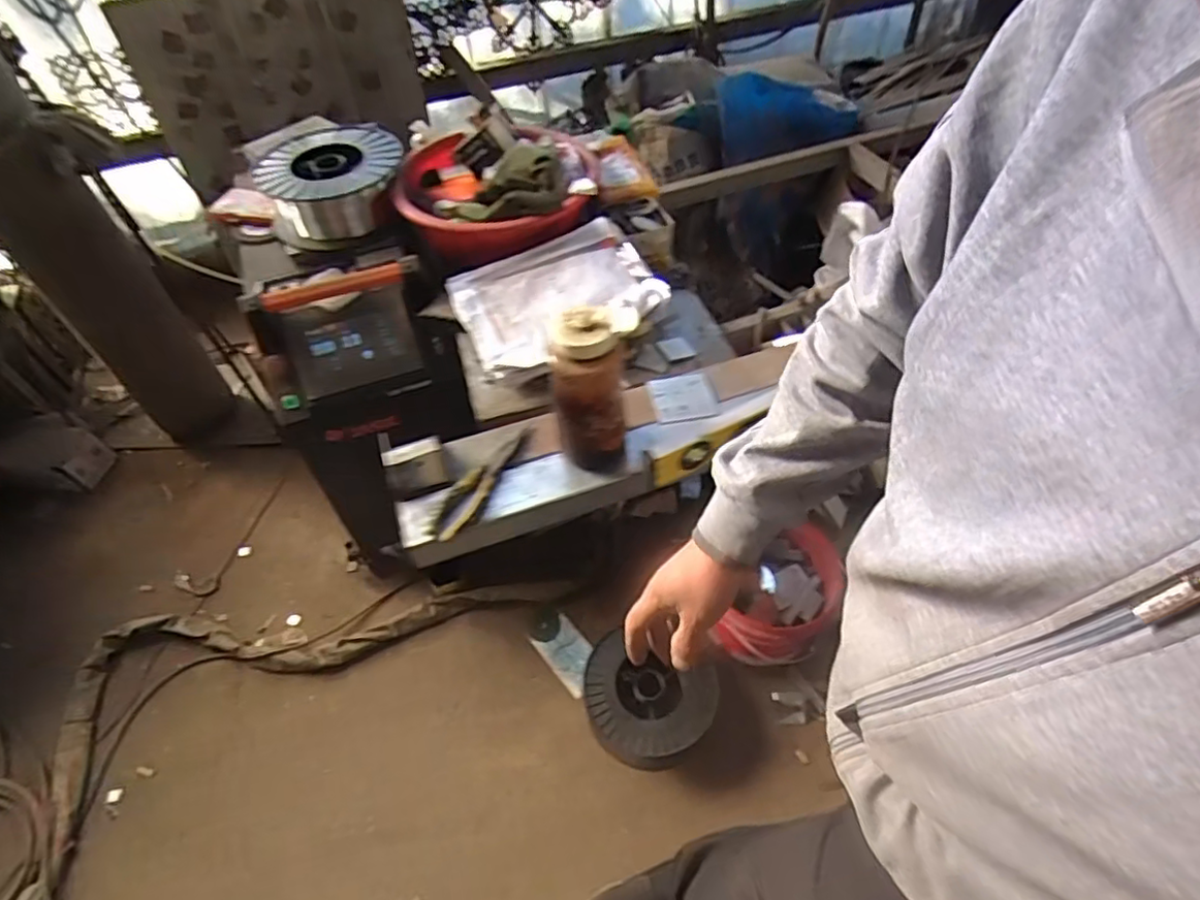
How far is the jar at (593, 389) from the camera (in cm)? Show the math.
Opposite edges: (601, 306), (585, 471)
Real size parallel to the image plane ≈ 19.0 cm
Size in pixels = √((601 − 585)² + (471 − 306)²) = 166 px
Focal length ≈ 650 px
Distance = focal length × real size ÷ size in pixels = 650 × 19.0 ÷ 166 = 74.4 cm
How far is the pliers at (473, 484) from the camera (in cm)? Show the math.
Opposite edges: (522, 429), (447, 540)
Real size parallel to the image plane ≈ 16.7 cm
Size in pixels = √((522 − 447)² + (540 − 429)²) = 134 px
Distance = focal length × real size ÷ size in pixels = 650 × 16.7 ÷ 134 = 81.0 cm
